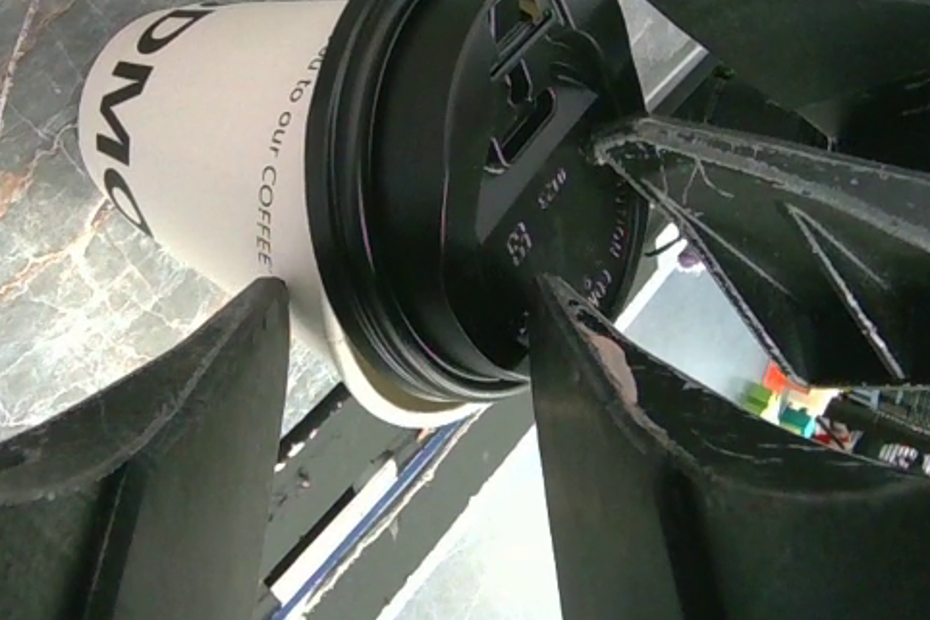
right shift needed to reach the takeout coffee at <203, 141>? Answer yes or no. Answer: No
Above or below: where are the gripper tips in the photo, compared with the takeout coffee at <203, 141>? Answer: Below
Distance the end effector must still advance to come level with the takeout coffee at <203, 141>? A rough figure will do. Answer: 0.03m
